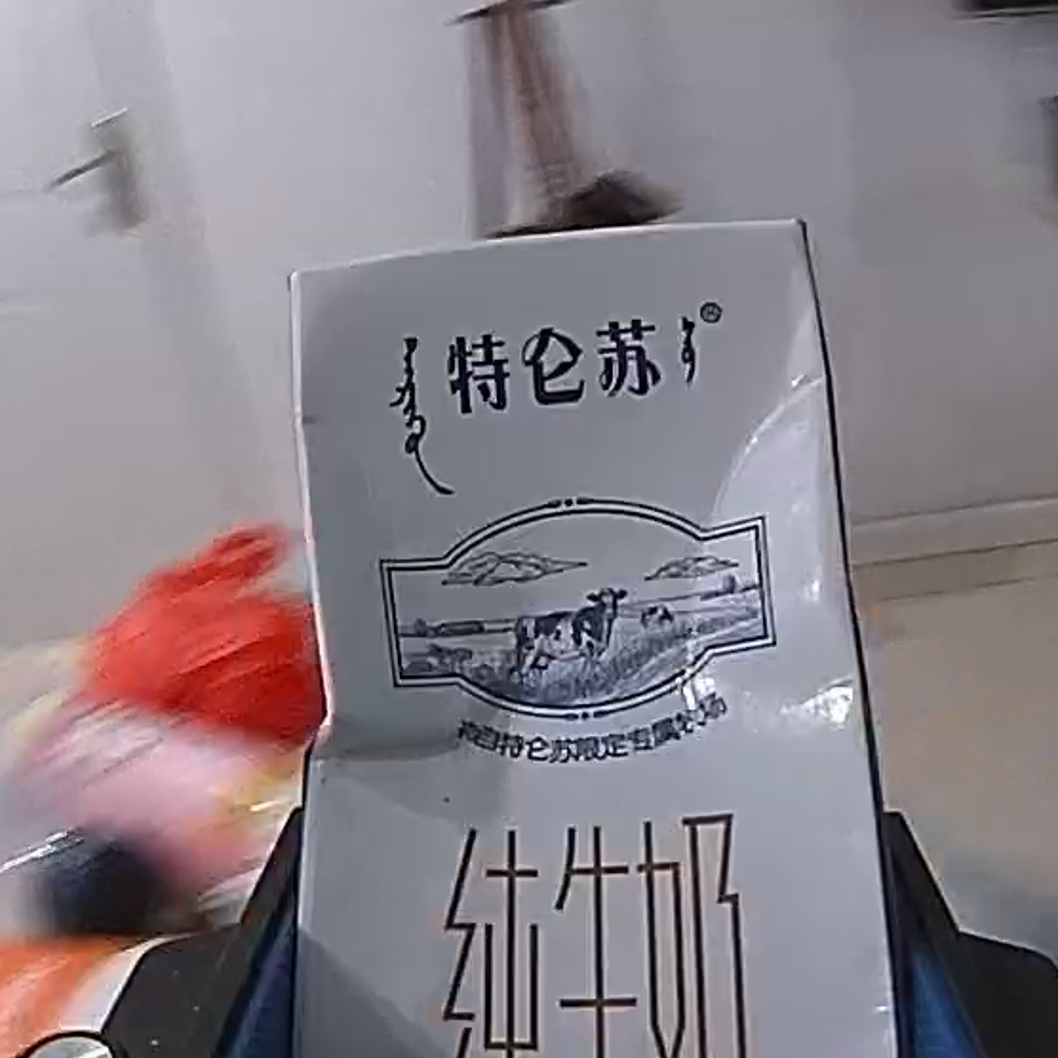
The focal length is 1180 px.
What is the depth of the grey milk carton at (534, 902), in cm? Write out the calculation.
Actual span ~ 4.9 cm
Edge pixels: (301, 904), (885, 900)
Span in the image = sqrt((885 - 301)**2 + (904 - 900)**2) = 584 px
Distance = focal length * actual span / span in the image = 1180 * 4.9 / 584 = 9.9 cm
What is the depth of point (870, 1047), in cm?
8.7
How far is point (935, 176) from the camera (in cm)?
171.0
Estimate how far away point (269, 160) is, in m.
1.782
